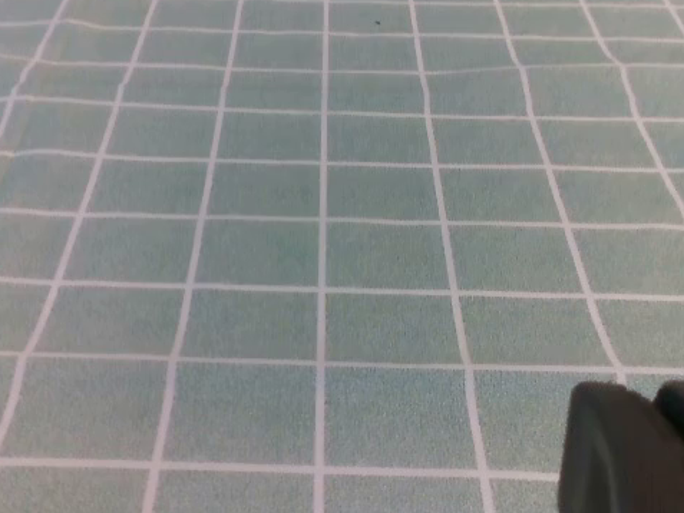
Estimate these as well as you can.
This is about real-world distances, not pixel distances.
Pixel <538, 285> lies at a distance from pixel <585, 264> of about 23 millimeters.
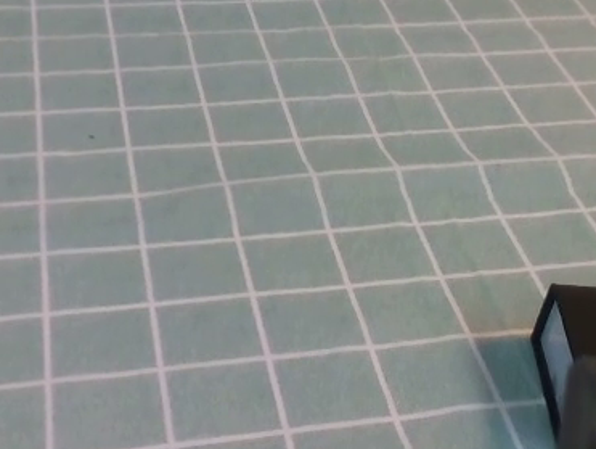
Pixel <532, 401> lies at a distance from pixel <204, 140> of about 232 millimeters.
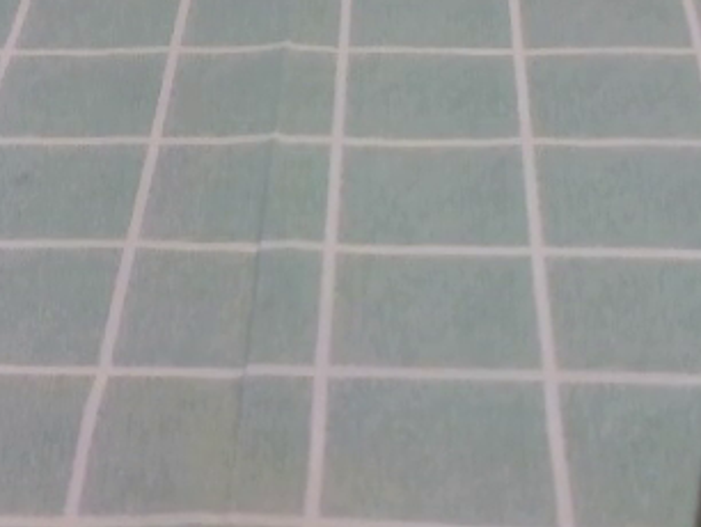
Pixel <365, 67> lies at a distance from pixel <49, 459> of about 150 millimeters.
